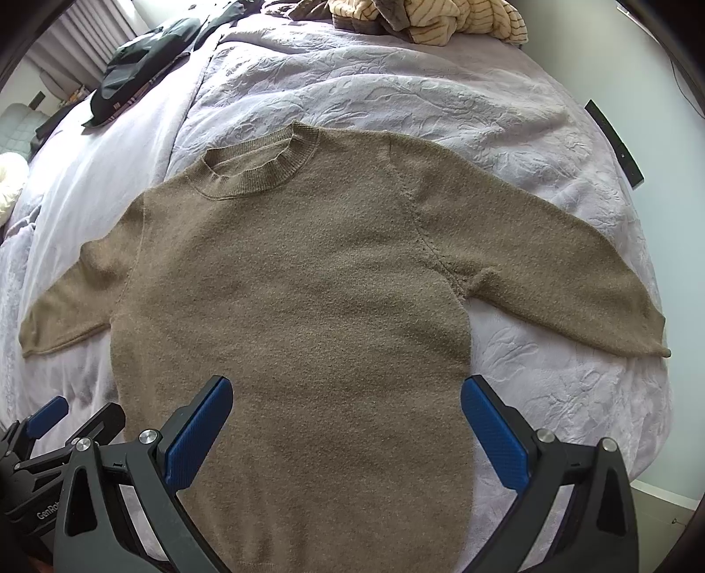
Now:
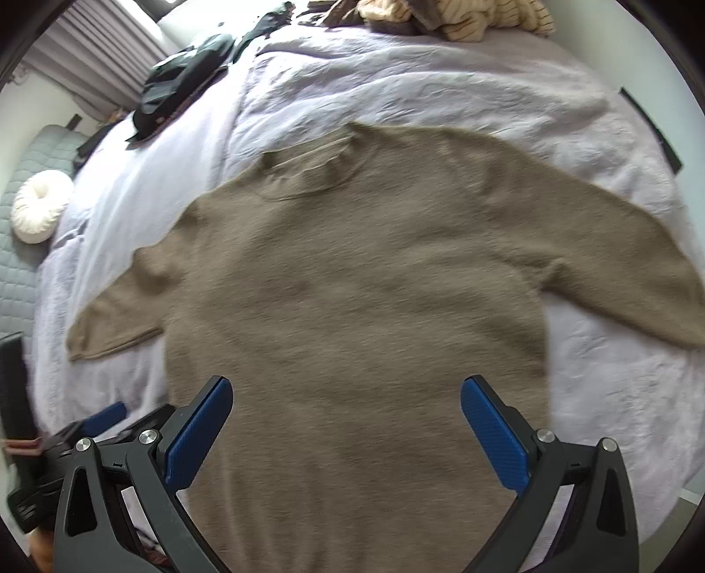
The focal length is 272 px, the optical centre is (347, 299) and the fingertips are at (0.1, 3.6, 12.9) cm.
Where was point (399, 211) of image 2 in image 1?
[332, 214]
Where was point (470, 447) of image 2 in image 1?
[394, 442]
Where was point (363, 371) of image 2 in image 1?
[291, 369]
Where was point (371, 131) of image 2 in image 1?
[313, 133]
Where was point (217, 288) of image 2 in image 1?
[158, 286]
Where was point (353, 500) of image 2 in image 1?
[288, 490]
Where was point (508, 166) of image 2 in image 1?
[447, 174]
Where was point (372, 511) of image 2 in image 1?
[306, 501]
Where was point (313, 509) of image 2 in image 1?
[253, 499]
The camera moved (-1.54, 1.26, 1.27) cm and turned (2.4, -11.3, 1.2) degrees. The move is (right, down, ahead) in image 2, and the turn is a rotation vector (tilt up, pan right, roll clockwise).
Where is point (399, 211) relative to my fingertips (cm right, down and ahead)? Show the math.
Match in image 1: (332, 214)
Lens distortion: too large to triangulate
Depth ≈ 24.8 cm
Right of the camera ≈ 5.0 cm
Down from the camera ≈ -8.5 cm
Offset = (right, down, depth) - fingertips = (5.0, -8.5, 24.8) - (0.1, 3.6, 12.9) = (4.9, -12.1, 11.9) cm
Between the fingers? no
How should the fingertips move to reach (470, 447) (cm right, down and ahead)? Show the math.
Match in image 1: (394, 442)
Lens distortion: too large to triangulate
Depth ≈ 17.9 cm
Right of the camera ≈ 9.9 cm
Down from the camera ≈ 11.9 cm
Offset = (right, down, depth) - fingertips = (9.9, 11.9, 17.9) - (0.1, 3.6, 12.9) = (9.8, 8.3, 5.0) cm
Between the fingers? no
